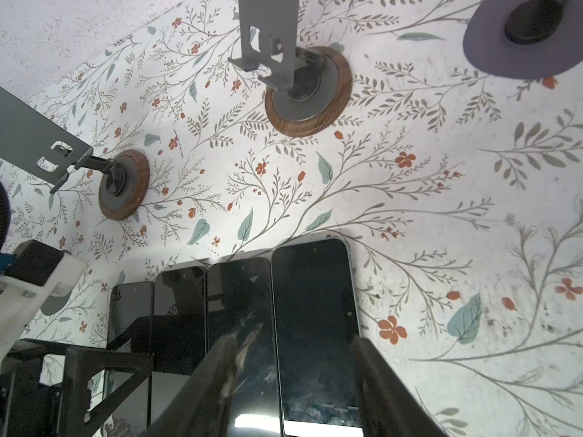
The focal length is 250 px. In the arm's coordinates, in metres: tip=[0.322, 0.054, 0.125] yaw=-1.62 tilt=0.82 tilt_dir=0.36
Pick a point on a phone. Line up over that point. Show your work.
Phone: pixel (317, 323)
Where the gripper would land: (345, 318)
Gap right in the image ~ -0.022 m
Gap up in the image ~ -0.004 m
Image right, in the arm's axes = (cos(yaw), sin(yaw)) = (cos(-1.62), sin(-1.62)) = (-0.049, -0.999)
Image up, in the arm's axes = (-sin(yaw), cos(yaw)) = (0.999, -0.049)
Move = gap right * image right + gap up * image up = -0.022 * (-0.049, -0.999) + (-0.004) * (0.999, -0.049) = (-0.003, 0.022) m
New position = tip + move = (0.322, 0.054) + (-0.003, 0.022) = (0.319, 0.076) m
Distance to move = sqrt((-0.003)**2 + 0.022**2) = 0.022 m
Lined up before the move (within 0.02 m)? 0.022 >= 0.02, so no
